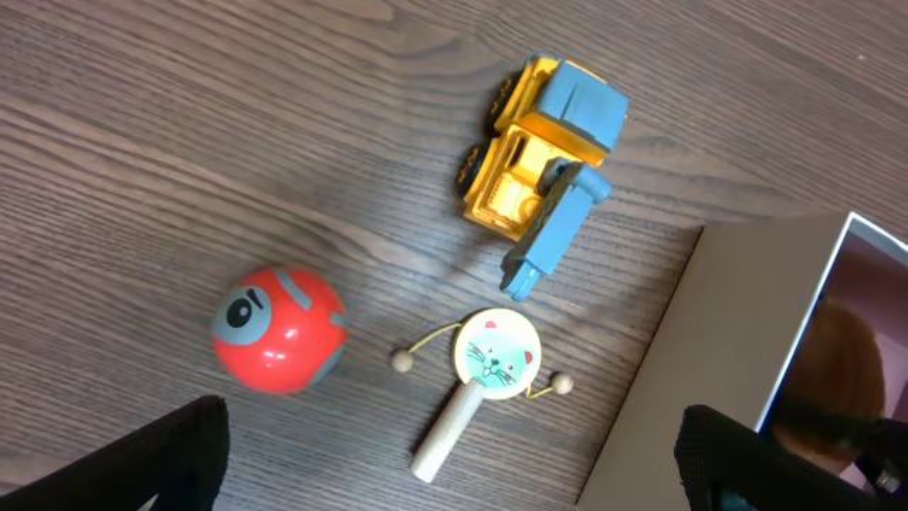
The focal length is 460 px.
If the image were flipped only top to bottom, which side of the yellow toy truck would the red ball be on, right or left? left
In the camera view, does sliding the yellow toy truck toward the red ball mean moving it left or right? left
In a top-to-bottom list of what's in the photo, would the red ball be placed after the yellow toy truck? yes
